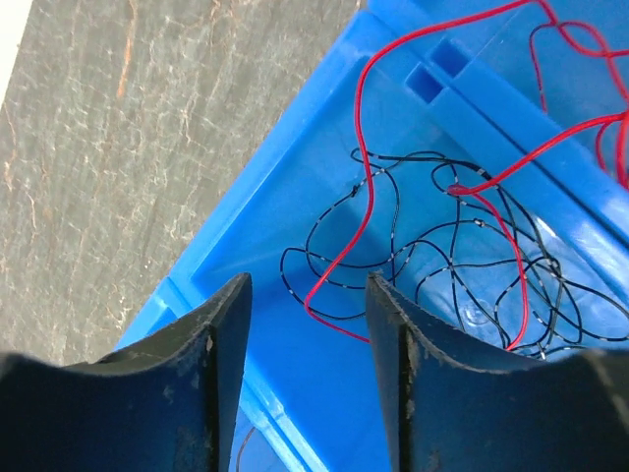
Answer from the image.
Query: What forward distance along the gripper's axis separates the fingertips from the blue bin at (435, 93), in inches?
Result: 1.4 inches or so.
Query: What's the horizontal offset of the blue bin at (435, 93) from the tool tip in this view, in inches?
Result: My estimate is 1.7 inches to the right.
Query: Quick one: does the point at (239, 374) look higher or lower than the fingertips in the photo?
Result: In the photo, the point at (239, 374) appears lower than the fingertips.
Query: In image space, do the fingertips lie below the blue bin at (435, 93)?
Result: Yes.
